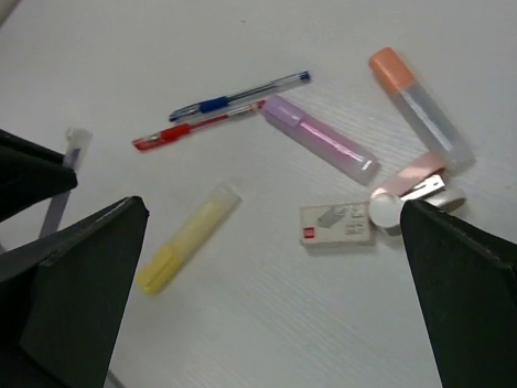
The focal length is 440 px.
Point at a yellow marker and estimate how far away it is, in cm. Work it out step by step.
Position in the image: (197, 228)
Edge pixels: (142, 289), (232, 189)
Apparent span = √((232 - 142)² + (289 - 189)²) = 135 px
True span ≈ 11.6 cm
Depth = focal length × true span / apparent span = 440 × 11.6 / 135 = 37.8 cm
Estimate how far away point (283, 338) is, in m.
0.32
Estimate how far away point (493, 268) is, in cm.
8.5
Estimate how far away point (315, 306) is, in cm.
32.2
